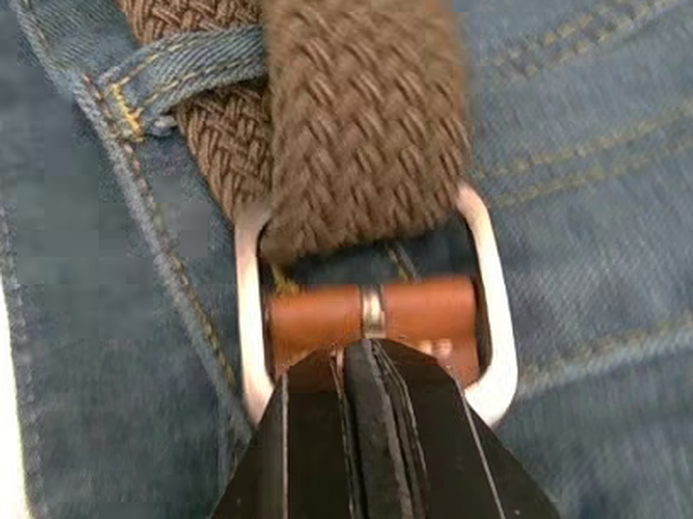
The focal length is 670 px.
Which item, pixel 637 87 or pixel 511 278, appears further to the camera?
pixel 637 87

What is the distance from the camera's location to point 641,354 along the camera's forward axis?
10.6cm

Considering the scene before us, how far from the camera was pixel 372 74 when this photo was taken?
96mm

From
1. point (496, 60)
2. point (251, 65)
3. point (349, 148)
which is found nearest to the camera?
point (349, 148)

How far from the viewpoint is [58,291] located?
12.8cm

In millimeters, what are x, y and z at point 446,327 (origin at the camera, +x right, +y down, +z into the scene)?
(15, 10, 100)

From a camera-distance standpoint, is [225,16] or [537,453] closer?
[537,453]

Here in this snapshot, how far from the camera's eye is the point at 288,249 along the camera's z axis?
102 millimetres

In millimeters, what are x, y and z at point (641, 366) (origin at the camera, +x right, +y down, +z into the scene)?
(45, 17, 105)

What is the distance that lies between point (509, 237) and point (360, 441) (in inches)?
2.51

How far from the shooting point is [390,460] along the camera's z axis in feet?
0.209

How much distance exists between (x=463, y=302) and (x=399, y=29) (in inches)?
1.58

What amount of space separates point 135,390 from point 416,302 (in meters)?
0.050

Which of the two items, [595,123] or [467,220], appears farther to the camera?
[595,123]

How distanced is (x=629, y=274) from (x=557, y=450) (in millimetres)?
32

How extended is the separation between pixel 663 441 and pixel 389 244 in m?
0.051

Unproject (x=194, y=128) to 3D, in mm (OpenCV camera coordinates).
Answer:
(-27, -24, 122)

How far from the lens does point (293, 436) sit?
0.217 feet

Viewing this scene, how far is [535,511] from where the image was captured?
0.201 feet

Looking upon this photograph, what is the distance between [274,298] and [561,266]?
0.049 m

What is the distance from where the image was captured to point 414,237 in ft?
0.368

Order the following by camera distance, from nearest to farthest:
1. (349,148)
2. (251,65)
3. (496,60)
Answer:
(349,148) < (251,65) < (496,60)

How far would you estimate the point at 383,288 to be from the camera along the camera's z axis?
9.9 cm
